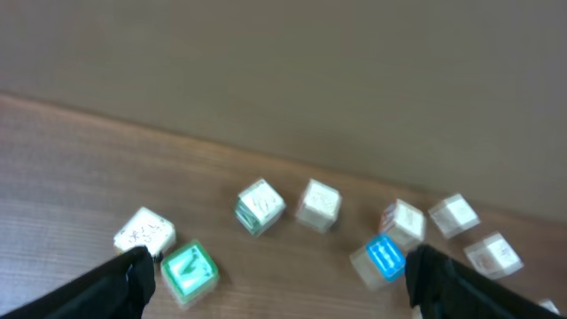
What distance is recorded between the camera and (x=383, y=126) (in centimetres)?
28.1

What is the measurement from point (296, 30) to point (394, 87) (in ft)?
0.321

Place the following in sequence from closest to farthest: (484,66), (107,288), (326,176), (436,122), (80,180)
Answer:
1. (107,288)
2. (484,66)
3. (80,180)
4. (436,122)
5. (326,176)

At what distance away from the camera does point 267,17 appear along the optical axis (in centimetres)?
20.6

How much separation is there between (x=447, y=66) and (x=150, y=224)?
0.260 m

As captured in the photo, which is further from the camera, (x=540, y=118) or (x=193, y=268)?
(x=540, y=118)

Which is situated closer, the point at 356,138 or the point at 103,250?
the point at 103,250

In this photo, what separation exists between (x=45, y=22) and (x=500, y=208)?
529mm

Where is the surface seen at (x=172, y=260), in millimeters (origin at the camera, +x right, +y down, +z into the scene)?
(-79, 71, 202)

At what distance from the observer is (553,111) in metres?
0.255

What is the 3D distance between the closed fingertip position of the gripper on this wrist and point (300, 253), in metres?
0.177

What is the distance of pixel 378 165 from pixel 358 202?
0.049 m

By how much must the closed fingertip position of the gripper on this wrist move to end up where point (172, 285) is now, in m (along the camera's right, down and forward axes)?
(-0.075, 0.052, 0.100)

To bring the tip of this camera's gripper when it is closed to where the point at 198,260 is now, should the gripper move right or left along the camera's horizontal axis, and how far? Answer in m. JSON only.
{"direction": "left", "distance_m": 0.062}

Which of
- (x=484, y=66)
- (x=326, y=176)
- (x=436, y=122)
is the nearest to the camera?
(x=484, y=66)

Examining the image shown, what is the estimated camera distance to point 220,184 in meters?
0.284

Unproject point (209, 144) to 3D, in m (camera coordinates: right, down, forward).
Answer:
(-0.080, -0.016, 0.309)

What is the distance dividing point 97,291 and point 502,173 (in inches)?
15.47

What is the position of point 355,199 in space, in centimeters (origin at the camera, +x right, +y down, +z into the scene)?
(8.0, 4.4, 32.0)

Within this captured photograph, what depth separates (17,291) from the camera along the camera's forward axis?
0.192 metres

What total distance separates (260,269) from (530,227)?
14.55 inches

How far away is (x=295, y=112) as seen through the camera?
0.275 meters

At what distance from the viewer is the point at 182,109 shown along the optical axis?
0.918 feet

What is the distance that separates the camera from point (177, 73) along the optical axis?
248mm

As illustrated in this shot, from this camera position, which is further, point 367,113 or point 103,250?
point 367,113

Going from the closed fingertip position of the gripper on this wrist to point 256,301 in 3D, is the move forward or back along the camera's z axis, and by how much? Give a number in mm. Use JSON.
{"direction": "forward", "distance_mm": 134}

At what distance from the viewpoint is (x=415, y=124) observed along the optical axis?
0.278 meters
